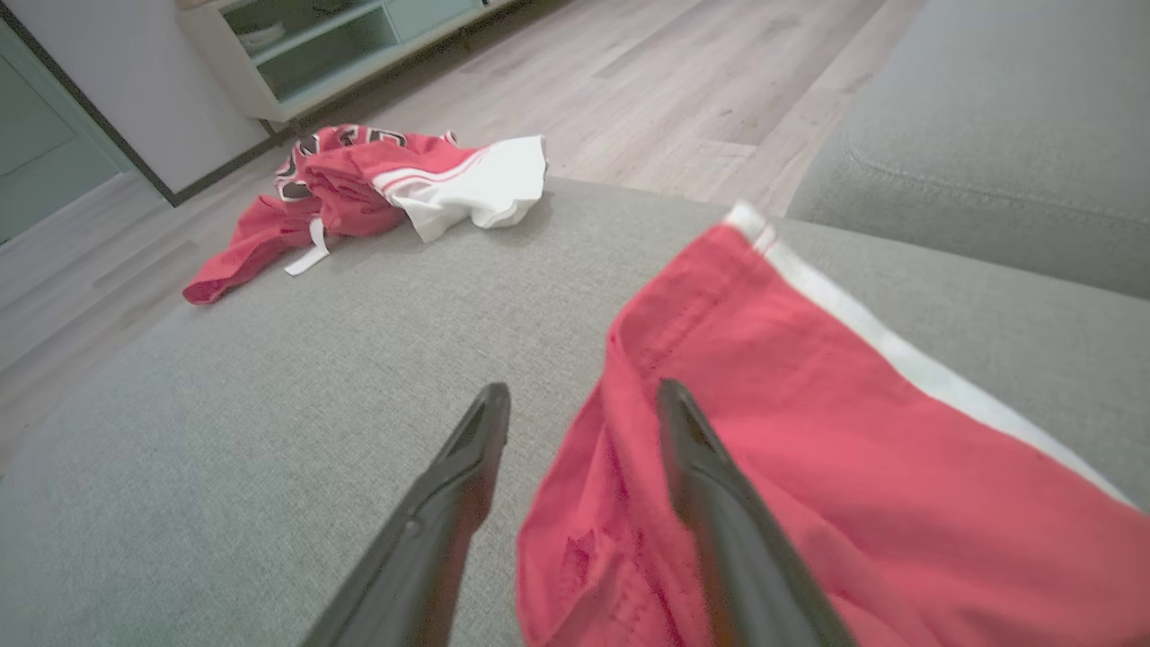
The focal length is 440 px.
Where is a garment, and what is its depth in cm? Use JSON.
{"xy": [365, 178], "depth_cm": 32.2}
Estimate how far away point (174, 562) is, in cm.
20.9
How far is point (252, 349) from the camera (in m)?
0.302
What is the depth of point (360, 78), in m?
1.643
